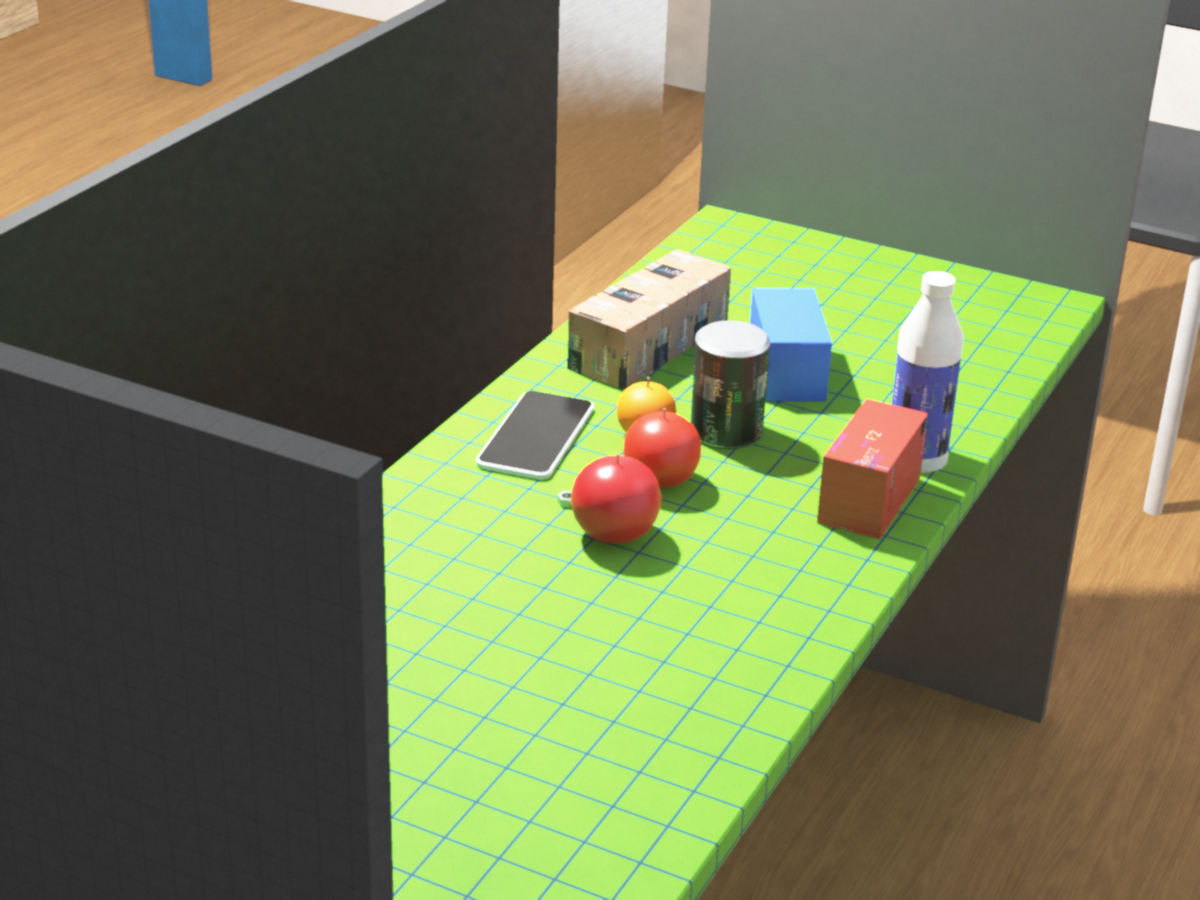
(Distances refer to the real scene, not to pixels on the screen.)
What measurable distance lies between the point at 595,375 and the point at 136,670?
1197 millimetres

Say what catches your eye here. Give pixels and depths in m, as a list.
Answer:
- phone (535,435): 2.067 m
- box (872,468): 1.903 m

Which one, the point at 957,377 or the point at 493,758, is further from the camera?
the point at 957,377

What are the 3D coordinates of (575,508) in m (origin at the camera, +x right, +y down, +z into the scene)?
(-0.022, 0.053, 1.893)

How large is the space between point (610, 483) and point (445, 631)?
0.683 feet

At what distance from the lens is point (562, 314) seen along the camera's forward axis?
3679 mm

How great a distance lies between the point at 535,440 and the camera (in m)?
2.06

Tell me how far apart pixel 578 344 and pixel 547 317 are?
0.60 m

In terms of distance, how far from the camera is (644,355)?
2.18 metres

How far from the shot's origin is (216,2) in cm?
507.8

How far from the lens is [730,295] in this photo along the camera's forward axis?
2372 mm

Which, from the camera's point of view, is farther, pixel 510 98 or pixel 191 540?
pixel 510 98

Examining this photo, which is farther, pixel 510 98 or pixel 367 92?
pixel 510 98

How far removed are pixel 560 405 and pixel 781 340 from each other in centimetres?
23.6

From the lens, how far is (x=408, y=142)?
7.646 ft

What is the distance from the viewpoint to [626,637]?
1.79 meters

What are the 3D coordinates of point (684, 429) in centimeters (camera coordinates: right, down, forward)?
(8.0, -1.9, 197.4)

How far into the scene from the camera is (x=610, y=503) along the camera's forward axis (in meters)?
1.87
